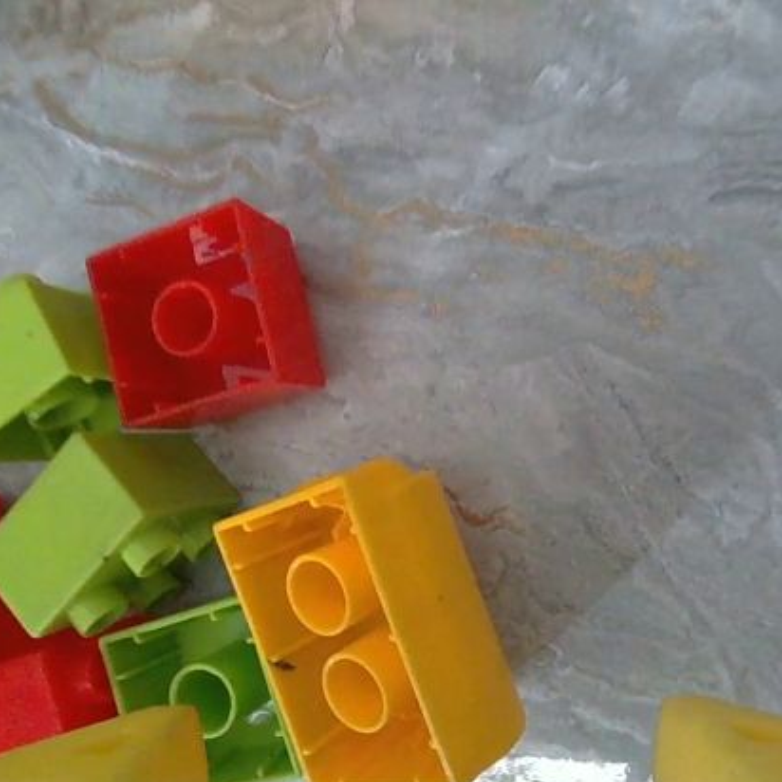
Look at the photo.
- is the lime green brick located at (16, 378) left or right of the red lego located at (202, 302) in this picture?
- Left
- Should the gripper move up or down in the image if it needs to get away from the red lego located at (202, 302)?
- Down
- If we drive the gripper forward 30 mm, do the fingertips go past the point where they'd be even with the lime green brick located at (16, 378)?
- Nope
